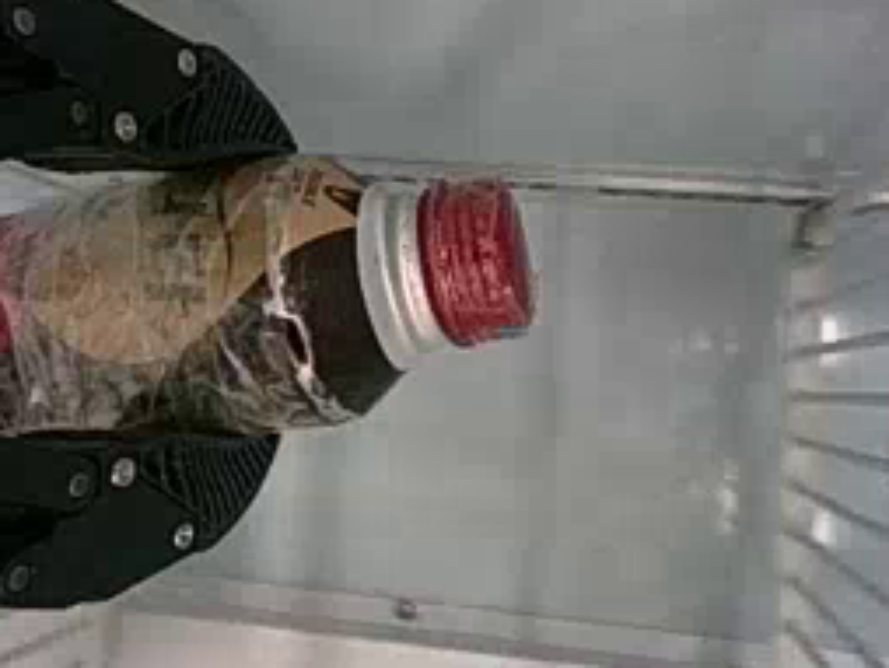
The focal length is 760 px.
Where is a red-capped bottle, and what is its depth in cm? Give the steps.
Position in the image: (218, 302)
Edges: (218, 172), (245, 432)
Size in the image = sqrt((245 - 218)^2 + (432 - 172)^2) = 261 px
True size ≈ 5.0 cm
Distance = focal length * true size / size in the image = 760 * 5.0 / 261 = 14.6 cm
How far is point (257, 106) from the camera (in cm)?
16.3
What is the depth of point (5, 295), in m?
0.145
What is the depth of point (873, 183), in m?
0.226
